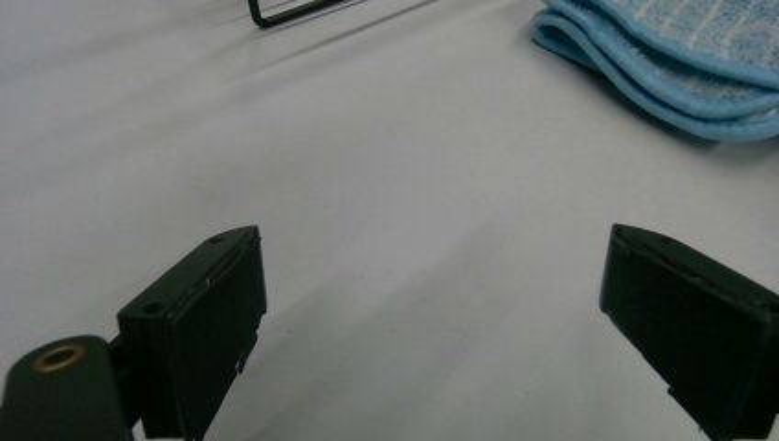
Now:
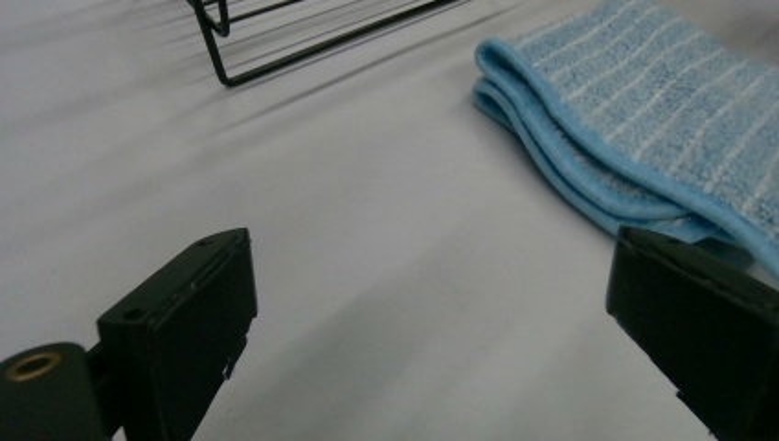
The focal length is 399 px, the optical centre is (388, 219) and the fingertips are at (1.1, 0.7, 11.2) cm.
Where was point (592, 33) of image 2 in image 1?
out of view
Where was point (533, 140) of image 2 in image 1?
[609, 60]
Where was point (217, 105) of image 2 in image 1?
[251, 45]
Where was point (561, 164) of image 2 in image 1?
[642, 78]
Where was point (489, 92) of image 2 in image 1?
[553, 23]
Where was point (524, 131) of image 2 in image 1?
[597, 53]
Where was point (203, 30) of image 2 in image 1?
out of view
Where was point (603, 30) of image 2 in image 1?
out of view
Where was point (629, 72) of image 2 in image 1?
out of view
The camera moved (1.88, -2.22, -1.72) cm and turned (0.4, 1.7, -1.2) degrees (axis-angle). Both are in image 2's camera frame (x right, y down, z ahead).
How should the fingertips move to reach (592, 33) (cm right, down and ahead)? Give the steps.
Same point in image 1: out of view, so can't triangulate
Depth by eye ≈ 21.3 cm
Right of the camera = (x − centre x) × depth / focal length = (592 − 388) × 21.3 / 399 = 10.9 cm
Down from the camera = (y − centre y) × depth / focal length = (33 − 219) × 21.3 / 399 = -9.9 cm
Offset = (right, down, depth) − fingertips = (10.9, -9.9, 21.3) − (1.1, 0.7, 11.2) = (9.8, -10.6, 10.1) cm
Would the fingertips close on that exact spot? no
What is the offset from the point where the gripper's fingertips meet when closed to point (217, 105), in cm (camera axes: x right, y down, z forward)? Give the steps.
Same point in image 1: (251, 45)
Lens distortion: small
Without the rotation = (251, 45) rotated by (-0.4, -1.7, 1.2) degrees = (242, 44)
Disparity in y = 44 − 105 = -61 px
Pixels from centre = 44 − 219 = -175 px
Depth = (focal length × move down − pixels from centre × move ahead) / disparity = (399 × (-2.22) − (-175) × (-1.72)) / (-61) = (-885.78 − 301) / (-61) = -1186.78 / (-61) = 19.5 cm
Right of the camera = (x − centre x) × depth / focal length = (217 − 388) × 19.5 / 399 = -8.4 cm
Down from the camera = (y − centre y) × depth / focal length = (105 − 219) × 19.5 / 399 = -5.6 cm
Offset = (right, down, depth) − fingertips = (-8.4, -5.6, 19.5) − (1.1, 0.7, 11.2) = (-9.5, -6.3, 8.3) cm
Would the fingertips close on that exact spot? no
